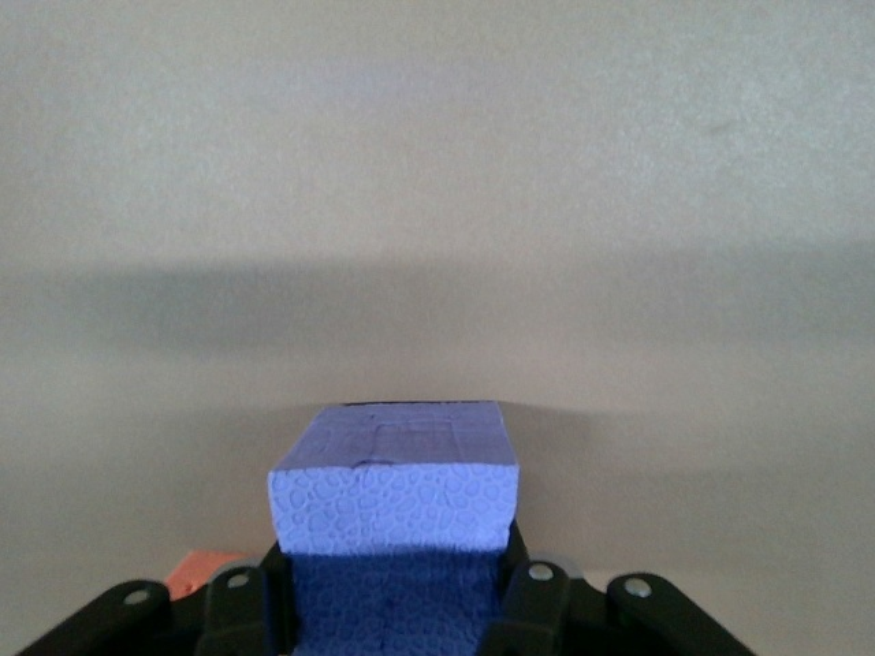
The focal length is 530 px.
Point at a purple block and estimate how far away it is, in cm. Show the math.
Pixel: (380, 477)
Edges: (268, 482), (517, 475)
Apparent span = √((517 - 268)² + (482 - 475)²) = 249 px
Physical span ≈ 5.4 cm
Distance from the camera = focal length × physical span / apparent span = 530 × 5.4 / 249 = 11.5 cm
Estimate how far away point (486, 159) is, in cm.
16.2
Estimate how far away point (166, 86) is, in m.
0.166
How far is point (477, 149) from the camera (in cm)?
16.2
